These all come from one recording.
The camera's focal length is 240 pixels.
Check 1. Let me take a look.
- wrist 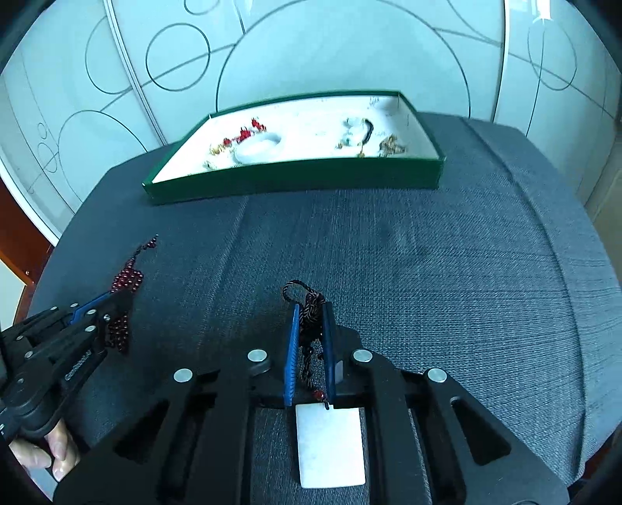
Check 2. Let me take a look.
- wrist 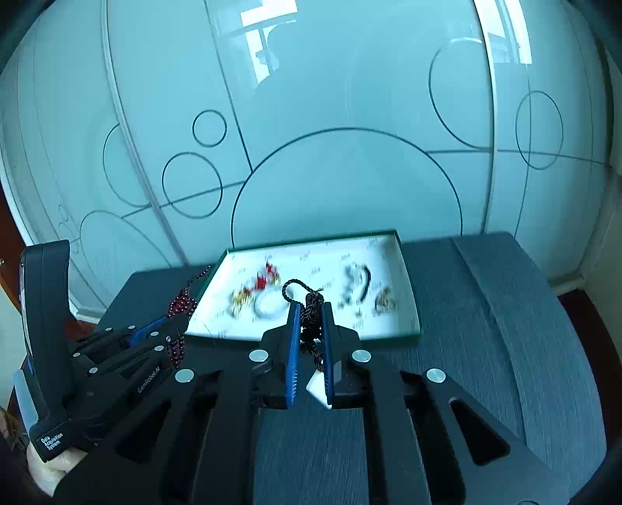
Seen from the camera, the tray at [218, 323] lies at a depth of 35.5 cm.
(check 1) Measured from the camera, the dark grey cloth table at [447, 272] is 15.7 cm away.
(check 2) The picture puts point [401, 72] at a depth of 27.9 cm.
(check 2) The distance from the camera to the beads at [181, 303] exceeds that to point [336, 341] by 11.5 cm.
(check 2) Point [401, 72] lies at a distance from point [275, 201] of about 32.7 cm.
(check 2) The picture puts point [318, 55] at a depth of 27.9 cm.
